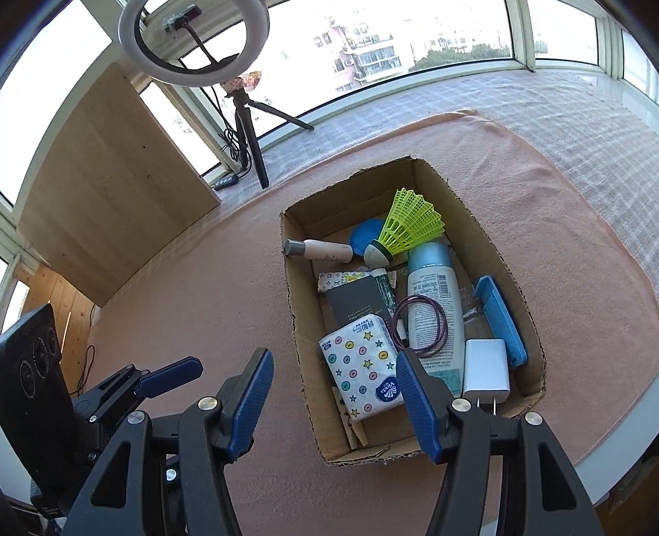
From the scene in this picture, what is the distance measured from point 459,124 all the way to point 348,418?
46.1 cm

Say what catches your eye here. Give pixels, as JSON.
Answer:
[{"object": "cardboard box", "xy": [506, 263]}]

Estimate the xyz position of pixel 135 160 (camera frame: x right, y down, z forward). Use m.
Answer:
(-0.382, -0.220, 0.374)

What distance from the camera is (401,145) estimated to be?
37.4 centimetres

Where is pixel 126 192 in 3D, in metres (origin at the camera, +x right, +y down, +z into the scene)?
(-0.426, -0.169, 0.407)

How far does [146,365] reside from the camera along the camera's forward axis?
350mm

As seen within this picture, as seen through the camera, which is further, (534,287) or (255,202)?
(255,202)

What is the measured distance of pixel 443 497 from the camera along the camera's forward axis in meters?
0.038

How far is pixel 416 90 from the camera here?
481 mm

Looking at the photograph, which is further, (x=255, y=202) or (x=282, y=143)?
(x=282, y=143)

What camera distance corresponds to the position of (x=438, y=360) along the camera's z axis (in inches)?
6.85

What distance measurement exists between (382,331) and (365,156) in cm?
30.0

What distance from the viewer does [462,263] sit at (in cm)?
23.7

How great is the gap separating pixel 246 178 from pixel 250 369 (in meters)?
0.498

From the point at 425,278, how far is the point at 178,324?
0.370 metres

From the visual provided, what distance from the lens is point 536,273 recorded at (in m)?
0.202

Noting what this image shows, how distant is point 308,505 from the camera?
168 mm

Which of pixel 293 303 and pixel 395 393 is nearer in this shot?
pixel 395 393
